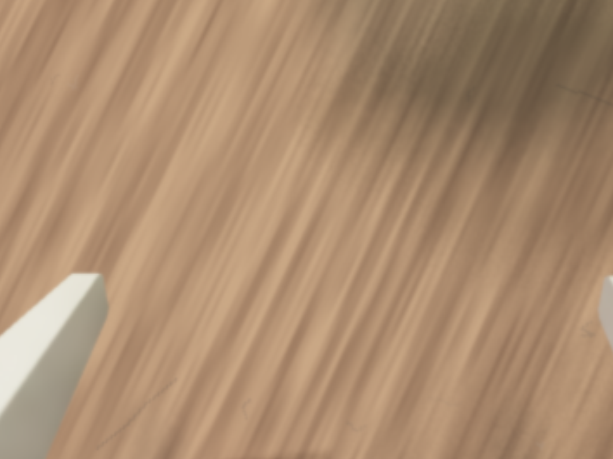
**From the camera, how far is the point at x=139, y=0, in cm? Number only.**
20.4

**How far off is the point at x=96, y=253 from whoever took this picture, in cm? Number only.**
19.8

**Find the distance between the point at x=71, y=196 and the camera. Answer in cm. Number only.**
20.1

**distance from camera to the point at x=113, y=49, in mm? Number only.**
204

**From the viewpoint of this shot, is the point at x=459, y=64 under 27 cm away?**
Yes.

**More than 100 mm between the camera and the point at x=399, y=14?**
Yes.

